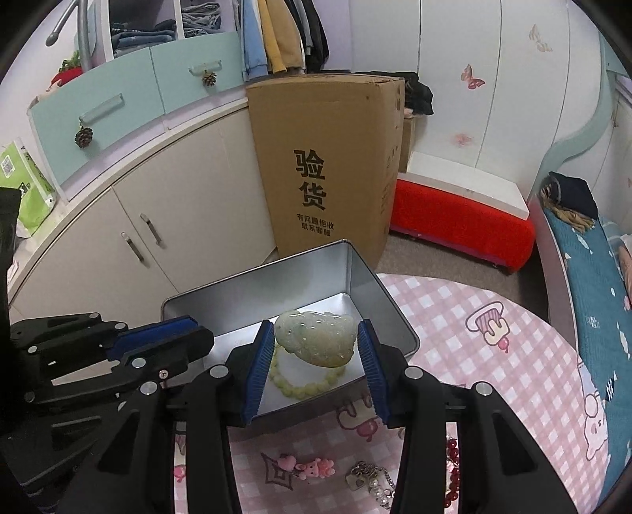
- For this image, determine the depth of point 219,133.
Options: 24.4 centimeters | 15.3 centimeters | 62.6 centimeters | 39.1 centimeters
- 62.6 centimeters
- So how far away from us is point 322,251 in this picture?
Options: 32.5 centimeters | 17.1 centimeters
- 17.1 centimeters
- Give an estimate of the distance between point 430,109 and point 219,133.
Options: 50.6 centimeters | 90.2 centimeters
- 90.2 centimeters
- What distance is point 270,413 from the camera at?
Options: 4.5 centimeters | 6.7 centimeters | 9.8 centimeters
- 9.8 centimeters
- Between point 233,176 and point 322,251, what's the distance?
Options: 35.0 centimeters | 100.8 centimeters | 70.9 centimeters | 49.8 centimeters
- 70.9 centimeters
